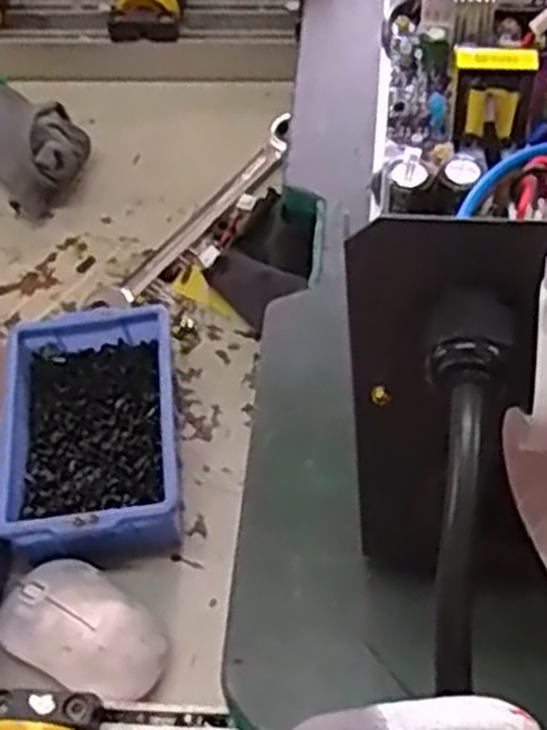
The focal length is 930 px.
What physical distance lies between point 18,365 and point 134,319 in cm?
7.3

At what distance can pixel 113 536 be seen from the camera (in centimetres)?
51.6

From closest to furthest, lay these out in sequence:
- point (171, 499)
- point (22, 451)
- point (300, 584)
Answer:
point (300, 584)
point (171, 499)
point (22, 451)

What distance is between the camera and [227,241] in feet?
2.141

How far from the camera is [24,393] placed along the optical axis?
562 mm

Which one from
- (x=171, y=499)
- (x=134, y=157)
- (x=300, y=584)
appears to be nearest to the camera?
(x=300, y=584)

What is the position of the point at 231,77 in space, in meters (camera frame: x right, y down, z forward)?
(-0.032, -0.229, 0.759)

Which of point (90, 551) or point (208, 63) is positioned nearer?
point (90, 551)

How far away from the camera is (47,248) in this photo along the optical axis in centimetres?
68.8

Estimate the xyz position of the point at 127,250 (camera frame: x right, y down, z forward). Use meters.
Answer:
(-0.104, -0.081, 0.680)

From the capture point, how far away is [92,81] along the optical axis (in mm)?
762

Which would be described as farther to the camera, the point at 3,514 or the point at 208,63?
the point at 208,63

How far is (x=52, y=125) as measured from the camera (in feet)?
2.229

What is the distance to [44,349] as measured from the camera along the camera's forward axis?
59.0cm

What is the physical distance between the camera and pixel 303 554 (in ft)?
1.399

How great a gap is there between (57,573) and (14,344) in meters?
0.145

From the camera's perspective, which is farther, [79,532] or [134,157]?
[134,157]

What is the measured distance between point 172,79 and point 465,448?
59.0 cm

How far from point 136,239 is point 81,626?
0.309 meters

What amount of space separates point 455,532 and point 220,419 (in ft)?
1.178

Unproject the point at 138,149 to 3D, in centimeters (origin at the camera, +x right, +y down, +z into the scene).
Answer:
(-10.3, -16.5, 73.4)

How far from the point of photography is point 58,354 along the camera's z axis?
0.590 m

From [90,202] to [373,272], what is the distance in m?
0.485
